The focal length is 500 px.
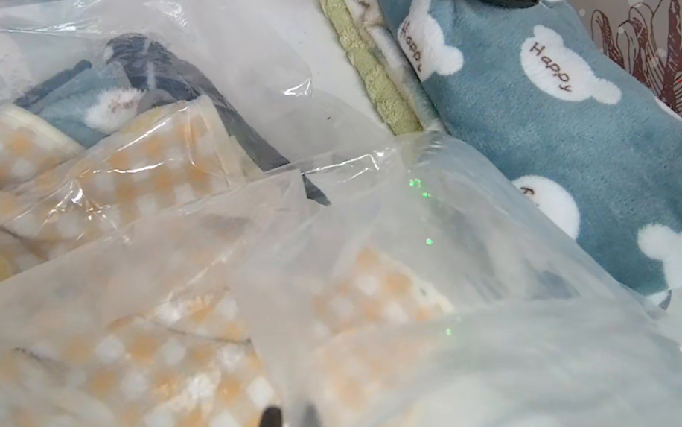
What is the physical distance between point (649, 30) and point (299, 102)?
463 millimetres

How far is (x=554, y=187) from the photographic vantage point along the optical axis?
0.380 m

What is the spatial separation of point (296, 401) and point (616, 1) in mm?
623

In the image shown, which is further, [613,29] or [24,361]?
[613,29]

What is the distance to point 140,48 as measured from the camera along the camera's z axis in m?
0.378

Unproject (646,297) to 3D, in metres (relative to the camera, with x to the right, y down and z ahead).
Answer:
(0.203, 0.049, 0.376)

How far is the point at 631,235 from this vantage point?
37.5 cm

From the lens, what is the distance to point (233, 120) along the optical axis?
16.19 inches

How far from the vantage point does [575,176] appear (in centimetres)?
38.2

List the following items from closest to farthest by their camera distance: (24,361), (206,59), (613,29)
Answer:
(24,361), (206,59), (613,29)

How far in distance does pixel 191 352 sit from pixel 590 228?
0.280 meters

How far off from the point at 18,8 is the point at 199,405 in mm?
380

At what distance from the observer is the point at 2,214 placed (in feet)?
0.903

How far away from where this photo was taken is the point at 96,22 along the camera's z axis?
0.433m

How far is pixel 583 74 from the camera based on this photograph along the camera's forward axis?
15.94 inches

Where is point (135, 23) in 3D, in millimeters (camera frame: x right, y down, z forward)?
(-200, -172, 446)

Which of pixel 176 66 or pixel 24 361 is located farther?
pixel 176 66

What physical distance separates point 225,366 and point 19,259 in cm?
13.0

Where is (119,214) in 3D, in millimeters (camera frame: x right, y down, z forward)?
(-137, 0, 297)

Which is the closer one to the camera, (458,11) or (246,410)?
(246,410)

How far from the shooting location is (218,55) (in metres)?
0.457

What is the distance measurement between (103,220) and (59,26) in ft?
0.781

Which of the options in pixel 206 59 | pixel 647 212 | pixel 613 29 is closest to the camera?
pixel 647 212
